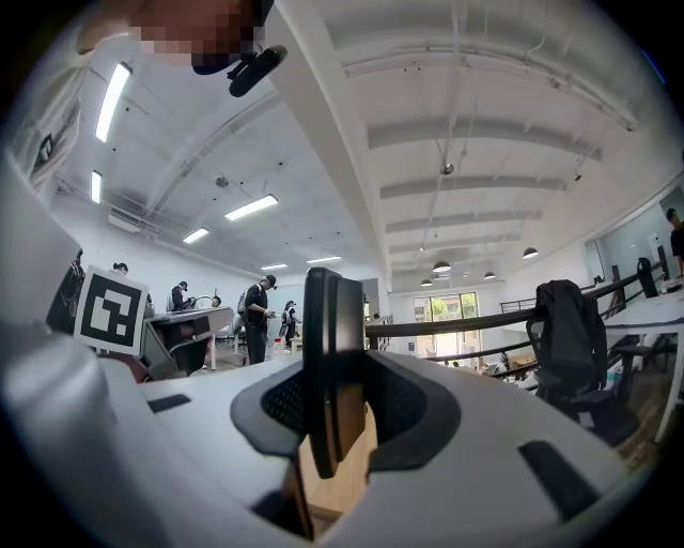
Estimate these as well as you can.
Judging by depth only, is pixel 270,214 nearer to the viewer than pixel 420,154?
No.
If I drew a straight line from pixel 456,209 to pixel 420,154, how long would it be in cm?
238
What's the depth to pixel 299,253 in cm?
698
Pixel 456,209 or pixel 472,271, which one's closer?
pixel 456,209
